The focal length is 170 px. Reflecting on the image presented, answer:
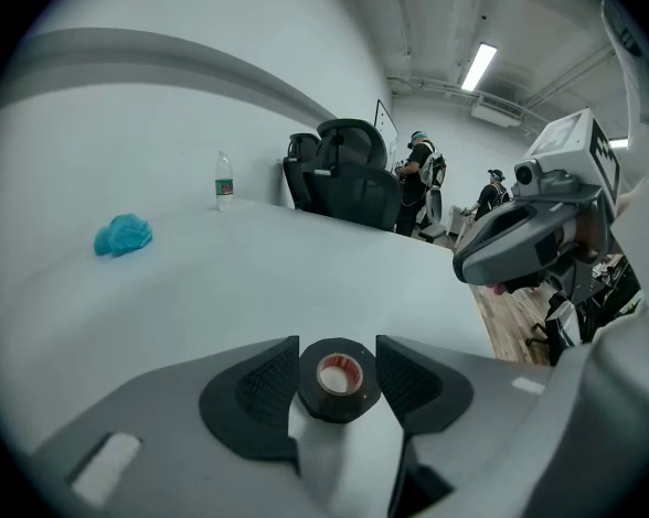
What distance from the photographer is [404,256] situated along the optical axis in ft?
1.21

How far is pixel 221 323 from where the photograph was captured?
167 mm

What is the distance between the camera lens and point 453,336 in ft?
0.55

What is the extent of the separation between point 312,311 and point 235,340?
0.306 ft

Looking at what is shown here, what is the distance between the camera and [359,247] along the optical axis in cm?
38.5

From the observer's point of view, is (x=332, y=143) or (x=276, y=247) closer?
(x=276, y=247)

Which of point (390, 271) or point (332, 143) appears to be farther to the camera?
point (332, 143)

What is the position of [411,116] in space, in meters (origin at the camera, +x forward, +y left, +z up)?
(2.704, -1.843, 3.173)

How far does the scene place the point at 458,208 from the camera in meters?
2.96

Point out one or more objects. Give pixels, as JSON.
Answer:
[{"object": "water bottle", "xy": [223, 182]}]

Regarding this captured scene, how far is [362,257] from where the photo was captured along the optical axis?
34.2 centimetres

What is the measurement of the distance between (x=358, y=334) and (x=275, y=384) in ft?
0.40

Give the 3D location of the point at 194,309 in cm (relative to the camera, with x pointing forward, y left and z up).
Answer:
(17.7, 16.2, -6.2)

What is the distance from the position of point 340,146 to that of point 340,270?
45.5 cm

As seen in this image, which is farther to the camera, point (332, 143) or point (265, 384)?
point (332, 143)

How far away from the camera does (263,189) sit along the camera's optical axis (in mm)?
1064

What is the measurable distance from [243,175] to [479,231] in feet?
3.65

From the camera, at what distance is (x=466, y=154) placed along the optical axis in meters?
2.52
